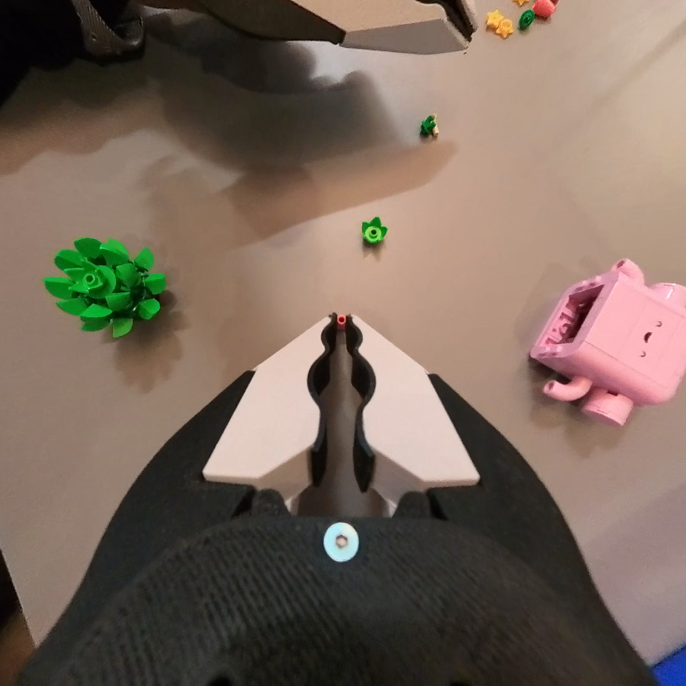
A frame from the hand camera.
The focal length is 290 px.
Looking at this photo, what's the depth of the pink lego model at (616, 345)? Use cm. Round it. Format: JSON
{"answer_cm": 13}

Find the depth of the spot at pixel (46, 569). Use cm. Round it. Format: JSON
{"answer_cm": 15}

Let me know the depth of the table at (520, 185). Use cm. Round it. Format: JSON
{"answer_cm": 17}

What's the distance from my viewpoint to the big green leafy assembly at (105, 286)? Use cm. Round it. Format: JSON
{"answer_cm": 13}

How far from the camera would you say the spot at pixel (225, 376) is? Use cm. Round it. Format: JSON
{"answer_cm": 16}

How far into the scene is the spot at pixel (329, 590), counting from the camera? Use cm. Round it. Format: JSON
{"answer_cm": 4}

